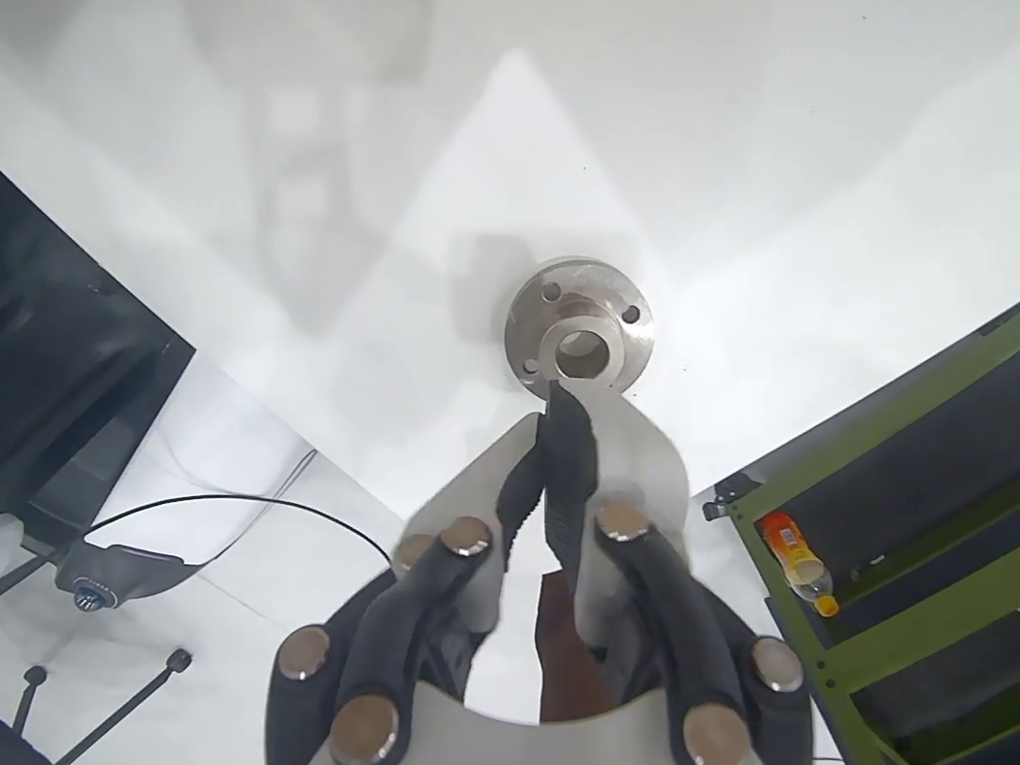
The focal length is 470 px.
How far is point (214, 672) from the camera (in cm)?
129.9
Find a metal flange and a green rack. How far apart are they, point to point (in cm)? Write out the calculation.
Metal flange: pixel (530, 319), depth ≈ 17.3 cm
Green rack: pixel (967, 552), depth ≈ 87.7 cm
Offset across the image ≈ 88.4 cm
Depth offset = 87.7 − 17.3 = 70.4 cm
Straight-line distance = √(offset across the image² + depth offset²) = √(88.4² + 70.4²) = 113.0 cm
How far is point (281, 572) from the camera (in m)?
1.12
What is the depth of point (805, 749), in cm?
6.1
